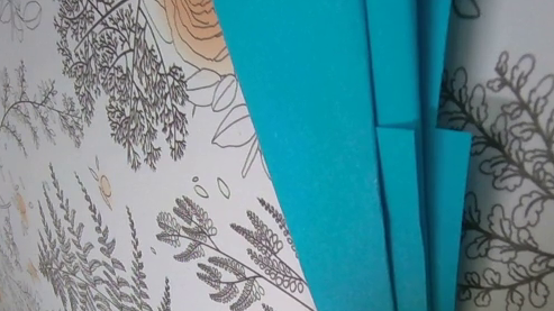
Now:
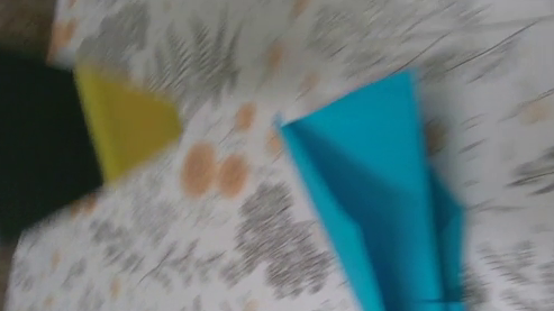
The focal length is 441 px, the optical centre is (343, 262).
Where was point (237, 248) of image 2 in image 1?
[64, 72]
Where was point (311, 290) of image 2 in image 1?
[173, 152]
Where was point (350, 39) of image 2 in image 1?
out of view
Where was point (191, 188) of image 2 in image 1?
out of view
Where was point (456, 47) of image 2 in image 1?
out of view
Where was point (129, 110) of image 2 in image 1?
out of view
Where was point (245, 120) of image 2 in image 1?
out of view
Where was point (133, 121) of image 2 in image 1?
out of view
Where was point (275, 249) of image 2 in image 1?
[107, 68]
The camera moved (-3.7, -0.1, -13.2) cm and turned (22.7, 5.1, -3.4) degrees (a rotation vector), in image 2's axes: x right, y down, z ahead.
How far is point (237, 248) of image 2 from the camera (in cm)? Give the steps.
Same point in image 1: (64, 72)
Lens distortion: small
With the camera's turn undone = (64, 72) rotated by (-22.7, -5.1, 3.4) degrees = (42, 236)
Shift in x = 42 - 237 = -195 px
Pixels from centre = 42 - 343 = -301 px
Depth = (focal length · move right - pixels from centre · move ahead) / shift = (441 · (-3.7) - (-301) · (-13.2)) / (-195) = (-1631.7 - 3973.2) / (-195) = -5604.9 / (-195) = 28.7 cm
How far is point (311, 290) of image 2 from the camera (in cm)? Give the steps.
Same point in image 1: (173, 152)
Lens distortion: small
With the camera's turn undone = (173, 152) rotated by (-22.7, -5.1, 3.4) degrees = (132, 317)
Shift in x = 132 - 311 = -179 px
Pixels from centre = 132 - 343 = -211 px
Depth = (focal length · move right - pixels from centre · move ahead) / shift = (441 · (-3.7) - (-211) · (-13.2)) / (-179) = (-1631.7 - 2785.2) / (-179) = -4416.9 / (-179) = 24.7 cm
